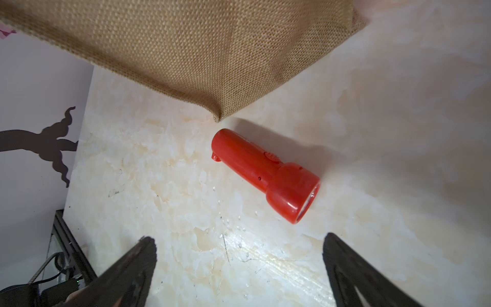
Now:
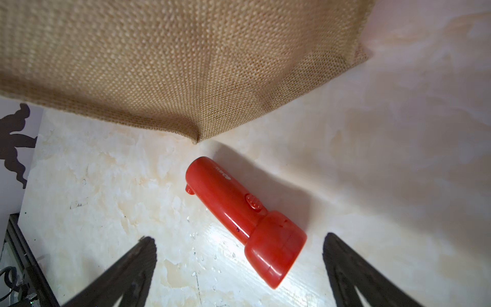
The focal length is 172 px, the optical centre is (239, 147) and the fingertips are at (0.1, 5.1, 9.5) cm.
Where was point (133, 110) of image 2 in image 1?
[171, 84]
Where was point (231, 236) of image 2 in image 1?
[252, 195]
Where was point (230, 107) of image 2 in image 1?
[247, 80]
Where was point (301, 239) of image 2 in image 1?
[315, 180]
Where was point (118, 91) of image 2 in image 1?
[163, 63]
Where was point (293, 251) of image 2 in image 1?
[308, 189]
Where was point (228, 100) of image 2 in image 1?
[245, 73]
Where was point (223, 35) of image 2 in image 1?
[242, 7]
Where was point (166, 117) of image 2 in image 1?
[195, 93]
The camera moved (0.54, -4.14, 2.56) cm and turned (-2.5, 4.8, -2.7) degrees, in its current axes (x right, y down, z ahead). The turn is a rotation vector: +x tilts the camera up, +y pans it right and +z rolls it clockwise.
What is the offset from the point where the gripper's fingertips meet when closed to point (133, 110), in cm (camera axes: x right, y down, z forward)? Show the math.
Match in image 1: (171, 84)
Lens distortion: small, but non-square pixels can throw off triangulation
Estimated depth ≈ 13.3 cm
Right of the camera ≈ -8.2 cm
Down from the camera ≈ -2.7 cm
From the fingertips = (right, down, depth) − fingertips = (-8.2, -2.7, 13.3) − (0.1, 5.1, 9.5) = (-8.3, -7.8, 3.8) cm
Between the fingers? no
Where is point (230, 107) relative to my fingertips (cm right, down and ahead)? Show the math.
Match in image 1: (247, 80)
Lens distortion: small, but non-square pixels can throw off triangulation
Estimated depth ≈ 15.9 cm
Right of the camera ≈ -0.8 cm
Down from the camera ≈ -3.5 cm
From the fingertips = (right, down, depth) − fingertips = (-0.8, -3.5, 15.9) − (0.1, 5.1, 9.5) = (-0.9, -8.6, 6.4) cm
Between the fingers? no
